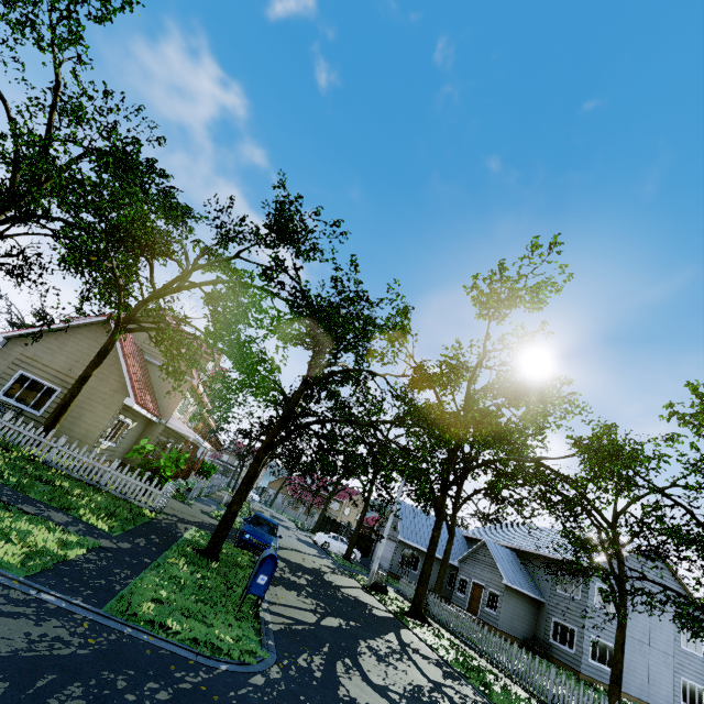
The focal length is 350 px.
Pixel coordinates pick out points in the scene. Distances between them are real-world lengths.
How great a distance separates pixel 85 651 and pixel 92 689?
712 millimetres

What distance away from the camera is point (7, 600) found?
466 centimetres

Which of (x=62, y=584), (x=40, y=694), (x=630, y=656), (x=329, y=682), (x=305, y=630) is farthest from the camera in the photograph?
(x=630, y=656)

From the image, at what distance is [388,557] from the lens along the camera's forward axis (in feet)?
108

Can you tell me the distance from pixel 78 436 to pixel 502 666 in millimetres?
21030

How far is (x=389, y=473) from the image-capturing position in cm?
1167

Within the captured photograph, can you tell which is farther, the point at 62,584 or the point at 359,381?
the point at 359,381

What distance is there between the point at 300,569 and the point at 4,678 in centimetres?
1518

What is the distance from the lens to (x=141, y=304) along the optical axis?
623 inches

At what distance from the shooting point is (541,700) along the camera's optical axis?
12.5 meters

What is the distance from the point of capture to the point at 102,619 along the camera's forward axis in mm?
5199

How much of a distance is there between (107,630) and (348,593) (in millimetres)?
13759

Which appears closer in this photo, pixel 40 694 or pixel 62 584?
pixel 40 694

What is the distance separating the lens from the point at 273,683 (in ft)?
18.4

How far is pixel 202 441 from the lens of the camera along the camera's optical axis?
24.7m

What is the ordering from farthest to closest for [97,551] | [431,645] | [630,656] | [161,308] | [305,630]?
[630,656] → [161,308] → [431,645] → [305,630] → [97,551]

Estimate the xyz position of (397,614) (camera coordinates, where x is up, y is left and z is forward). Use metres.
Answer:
(-12.17, -2.12, 16.33)

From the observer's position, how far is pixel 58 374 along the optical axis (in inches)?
657

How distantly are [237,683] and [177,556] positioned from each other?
18.3 feet

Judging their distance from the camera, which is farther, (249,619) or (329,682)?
(249,619)

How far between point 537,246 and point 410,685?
14.1m

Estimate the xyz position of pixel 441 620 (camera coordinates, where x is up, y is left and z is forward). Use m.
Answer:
(-14.84, -4.95, 19.42)

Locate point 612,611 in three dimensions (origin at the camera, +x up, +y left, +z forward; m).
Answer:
(-16.86, -16.93, 22.91)
